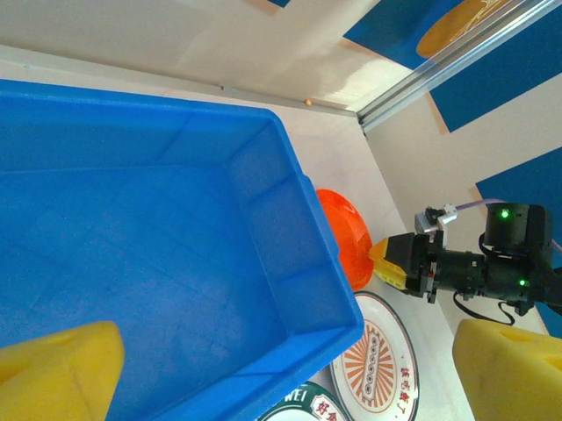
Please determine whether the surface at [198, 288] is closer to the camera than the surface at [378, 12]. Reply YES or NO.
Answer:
YES
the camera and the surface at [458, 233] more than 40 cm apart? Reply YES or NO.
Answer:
YES
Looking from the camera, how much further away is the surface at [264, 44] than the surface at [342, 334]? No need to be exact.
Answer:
about 14 cm
